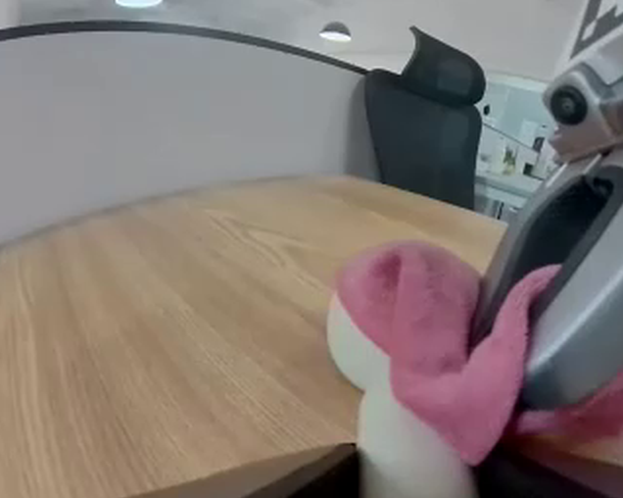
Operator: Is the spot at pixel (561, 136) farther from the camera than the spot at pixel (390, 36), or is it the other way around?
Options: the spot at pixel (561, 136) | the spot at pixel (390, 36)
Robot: the spot at pixel (390, 36)
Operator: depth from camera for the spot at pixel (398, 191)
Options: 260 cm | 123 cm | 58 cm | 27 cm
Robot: 58 cm
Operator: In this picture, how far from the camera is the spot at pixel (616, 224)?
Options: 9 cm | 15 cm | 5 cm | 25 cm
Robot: 5 cm
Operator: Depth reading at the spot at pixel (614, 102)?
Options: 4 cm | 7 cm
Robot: 7 cm
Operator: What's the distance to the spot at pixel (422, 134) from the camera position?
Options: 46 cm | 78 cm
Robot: 78 cm
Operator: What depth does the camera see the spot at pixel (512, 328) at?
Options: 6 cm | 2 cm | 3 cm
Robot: 6 cm
